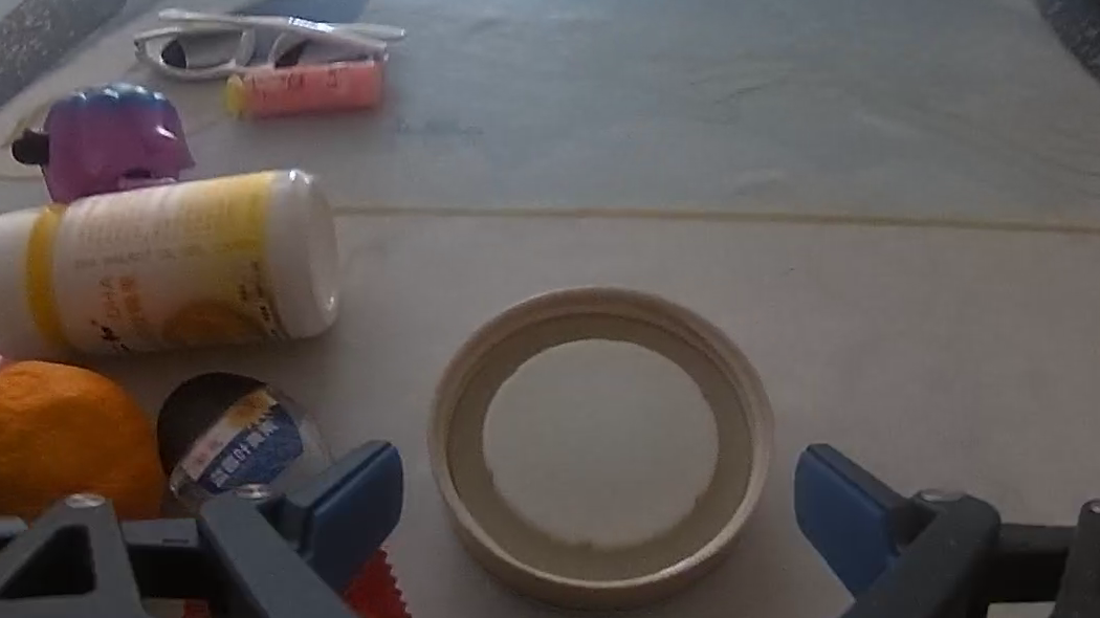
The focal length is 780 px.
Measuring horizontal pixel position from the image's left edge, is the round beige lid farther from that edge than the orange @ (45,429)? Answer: Yes
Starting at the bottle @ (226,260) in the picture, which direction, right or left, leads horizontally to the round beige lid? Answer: Right
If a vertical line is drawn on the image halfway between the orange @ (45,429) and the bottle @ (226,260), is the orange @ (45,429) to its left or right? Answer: Left
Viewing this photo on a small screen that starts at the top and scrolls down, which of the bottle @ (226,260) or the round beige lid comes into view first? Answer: The bottle
